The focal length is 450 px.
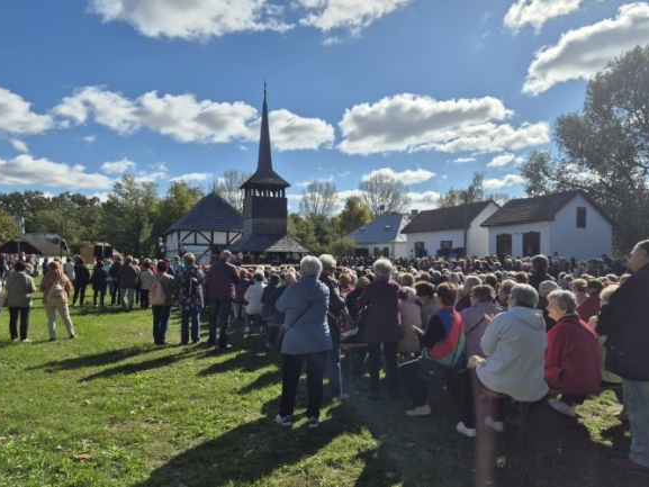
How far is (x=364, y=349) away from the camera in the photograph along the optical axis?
785 cm

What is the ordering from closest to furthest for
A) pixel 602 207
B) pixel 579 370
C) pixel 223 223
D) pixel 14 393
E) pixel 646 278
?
1. pixel 646 278
2. pixel 579 370
3. pixel 14 393
4. pixel 602 207
5. pixel 223 223

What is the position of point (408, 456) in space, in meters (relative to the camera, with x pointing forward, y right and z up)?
(4.54, 0.85, -2.13)

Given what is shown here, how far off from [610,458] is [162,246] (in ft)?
117

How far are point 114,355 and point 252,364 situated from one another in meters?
2.96

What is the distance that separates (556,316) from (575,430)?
1.38 metres

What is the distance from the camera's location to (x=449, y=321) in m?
5.14

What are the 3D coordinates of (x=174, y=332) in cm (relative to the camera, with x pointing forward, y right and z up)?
(1179, -383, -228)

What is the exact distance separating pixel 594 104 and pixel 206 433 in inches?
1433

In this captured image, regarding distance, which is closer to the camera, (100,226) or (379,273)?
(379,273)

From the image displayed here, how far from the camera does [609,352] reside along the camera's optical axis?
13.7ft

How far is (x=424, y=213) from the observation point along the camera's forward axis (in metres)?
45.1

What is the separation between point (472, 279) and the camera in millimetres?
6859

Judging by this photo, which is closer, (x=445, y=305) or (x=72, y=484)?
(x=72, y=484)

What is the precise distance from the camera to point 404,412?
5.74 metres

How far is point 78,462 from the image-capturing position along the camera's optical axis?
4.49m

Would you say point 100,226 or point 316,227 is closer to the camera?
point 316,227

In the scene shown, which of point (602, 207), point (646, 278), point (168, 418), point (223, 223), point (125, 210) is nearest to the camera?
point (646, 278)

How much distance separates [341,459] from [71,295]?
19902mm

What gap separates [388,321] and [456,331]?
1.06 metres

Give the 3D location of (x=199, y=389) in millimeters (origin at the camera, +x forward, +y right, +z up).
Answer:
(6767, -1838, -2158)

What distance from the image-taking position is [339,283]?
26.8ft

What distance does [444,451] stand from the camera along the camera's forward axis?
461cm
